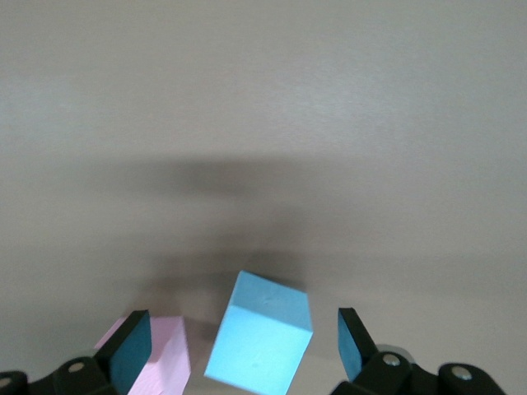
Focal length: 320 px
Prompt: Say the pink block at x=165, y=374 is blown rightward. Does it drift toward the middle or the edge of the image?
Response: The middle

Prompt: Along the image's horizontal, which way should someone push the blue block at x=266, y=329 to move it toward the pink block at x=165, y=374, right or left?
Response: Left

